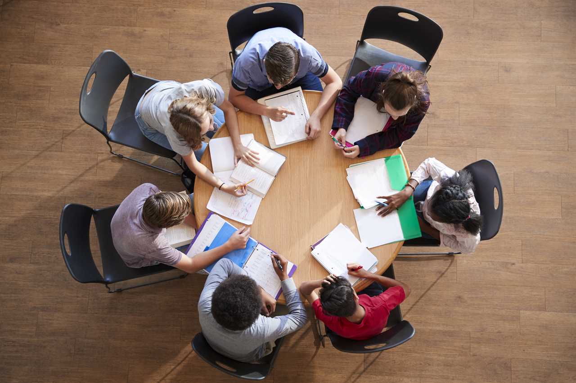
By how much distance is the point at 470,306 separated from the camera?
2834 mm

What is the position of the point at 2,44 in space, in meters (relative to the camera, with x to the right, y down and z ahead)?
(-2.25, -1.16, 3.15)

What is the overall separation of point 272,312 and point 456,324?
1.43 m

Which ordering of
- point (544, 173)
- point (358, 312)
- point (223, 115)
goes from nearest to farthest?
point (358, 312) → point (223, 115) → point (544, 173)

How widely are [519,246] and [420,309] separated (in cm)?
86

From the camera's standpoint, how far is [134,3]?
320 cm

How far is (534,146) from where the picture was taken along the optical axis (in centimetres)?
301

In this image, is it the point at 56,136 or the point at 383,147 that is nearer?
the point at 383,147

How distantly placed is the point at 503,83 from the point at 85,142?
323cm

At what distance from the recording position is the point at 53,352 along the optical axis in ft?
9.06

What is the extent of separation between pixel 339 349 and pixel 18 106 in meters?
2.93

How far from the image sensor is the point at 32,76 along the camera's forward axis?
3115 mm

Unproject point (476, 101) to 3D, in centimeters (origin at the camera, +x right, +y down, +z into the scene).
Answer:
(144, -69, 307)

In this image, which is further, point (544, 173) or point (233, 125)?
point (544, 173)

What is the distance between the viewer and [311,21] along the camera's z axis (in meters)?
3.16

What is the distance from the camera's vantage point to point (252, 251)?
6.81 ft

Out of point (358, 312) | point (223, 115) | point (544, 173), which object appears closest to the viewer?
point (358, 312)

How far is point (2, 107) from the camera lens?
307cm

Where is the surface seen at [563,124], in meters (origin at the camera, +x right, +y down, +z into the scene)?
(2.08, -0.51, 3.04)

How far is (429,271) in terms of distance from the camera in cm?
288

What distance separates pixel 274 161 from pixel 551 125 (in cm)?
228

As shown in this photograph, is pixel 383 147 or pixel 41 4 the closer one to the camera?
pixel 383 147

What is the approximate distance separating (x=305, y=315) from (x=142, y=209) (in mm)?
981
